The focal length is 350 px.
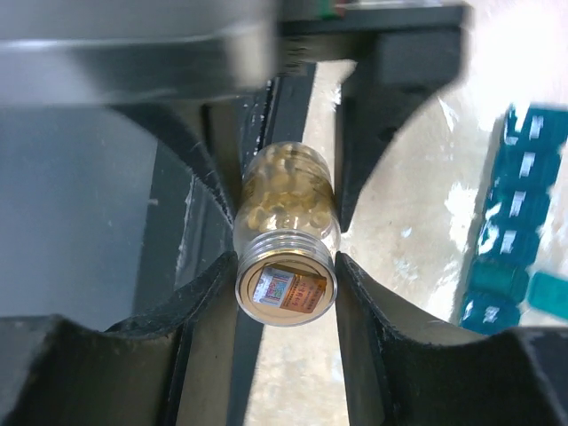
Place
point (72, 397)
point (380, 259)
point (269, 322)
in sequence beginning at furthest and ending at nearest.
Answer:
point (380, 259), point (269, 322), point (72, 397)

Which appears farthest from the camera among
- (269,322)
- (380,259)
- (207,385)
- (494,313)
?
(380,259)

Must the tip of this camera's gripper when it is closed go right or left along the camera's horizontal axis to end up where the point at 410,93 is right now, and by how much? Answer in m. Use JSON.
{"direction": "right", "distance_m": 0.034}

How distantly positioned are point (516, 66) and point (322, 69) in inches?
6.06

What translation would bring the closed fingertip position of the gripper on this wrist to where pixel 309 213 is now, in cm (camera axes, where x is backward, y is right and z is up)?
(-0.4, 0.9, 2.0)

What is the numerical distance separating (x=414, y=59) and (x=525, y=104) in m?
0.218

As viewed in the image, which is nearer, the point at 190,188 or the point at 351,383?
the point at 351,383

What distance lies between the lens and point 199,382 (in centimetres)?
7.9

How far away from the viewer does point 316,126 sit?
1.040 ft

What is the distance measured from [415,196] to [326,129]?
98mm

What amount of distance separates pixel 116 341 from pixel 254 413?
363 millimetres

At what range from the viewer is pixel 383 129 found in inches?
4.70

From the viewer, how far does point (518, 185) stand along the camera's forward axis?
0.819ft

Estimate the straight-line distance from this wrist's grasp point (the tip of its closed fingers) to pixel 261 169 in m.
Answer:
0.055

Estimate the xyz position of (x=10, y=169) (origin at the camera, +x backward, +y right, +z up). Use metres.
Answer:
(-0.427, -0.348, 0.061)

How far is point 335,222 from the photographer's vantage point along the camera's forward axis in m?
0.162

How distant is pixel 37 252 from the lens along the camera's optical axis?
0.423 metres

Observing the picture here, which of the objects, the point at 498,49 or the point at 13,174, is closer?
the point at 498,49

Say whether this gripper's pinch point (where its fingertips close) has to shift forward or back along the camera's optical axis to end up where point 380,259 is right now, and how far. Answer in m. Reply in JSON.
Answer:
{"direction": "forward", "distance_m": 0.157}

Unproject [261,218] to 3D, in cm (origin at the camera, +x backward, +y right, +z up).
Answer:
(-15.2, -1.3, 0.0)

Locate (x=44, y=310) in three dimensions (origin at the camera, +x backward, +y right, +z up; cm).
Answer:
(-42.6, -30.4, -11.3)

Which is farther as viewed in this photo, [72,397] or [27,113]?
[27,113]

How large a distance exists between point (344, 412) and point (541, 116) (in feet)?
0.964

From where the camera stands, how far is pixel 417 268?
0.974 feet

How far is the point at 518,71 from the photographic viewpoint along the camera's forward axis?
0.265m

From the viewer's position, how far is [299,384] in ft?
1.105
